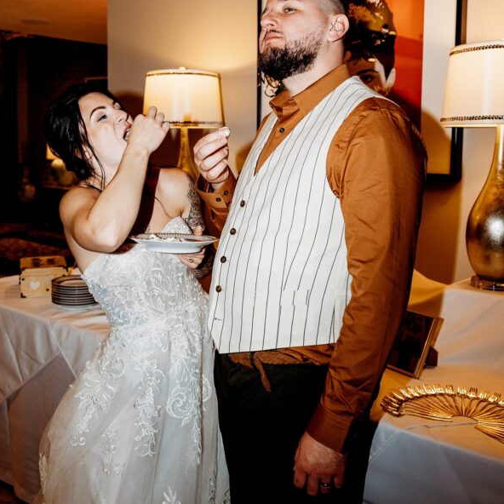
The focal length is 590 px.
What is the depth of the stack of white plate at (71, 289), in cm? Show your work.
Edge pixels: (51, 300), (95, 300)
Physical size ≈ 18.5 cm
Size in pixels = 95 - 51 = 44 px
Distance = focal length × physical size / size in pixels = 590 × 18.5 / 44 = 248.1 cm
